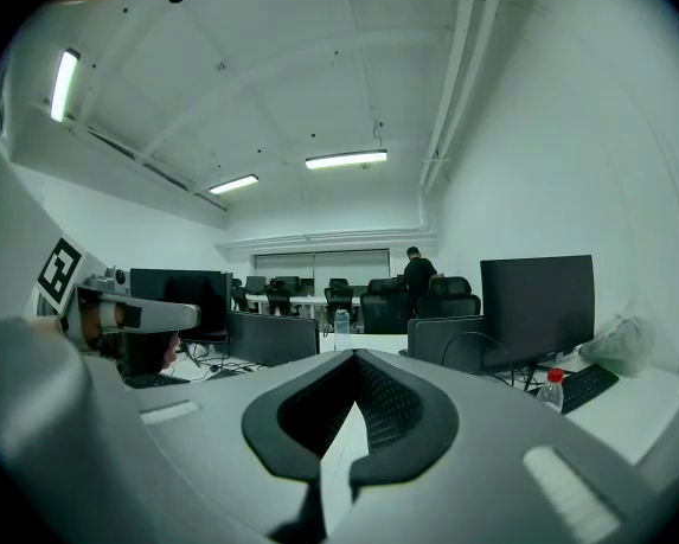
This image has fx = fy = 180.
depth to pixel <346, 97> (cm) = 173
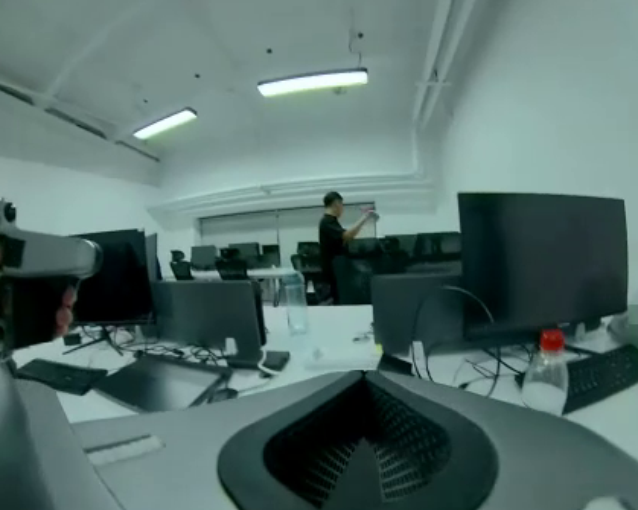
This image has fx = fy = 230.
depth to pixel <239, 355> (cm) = 71
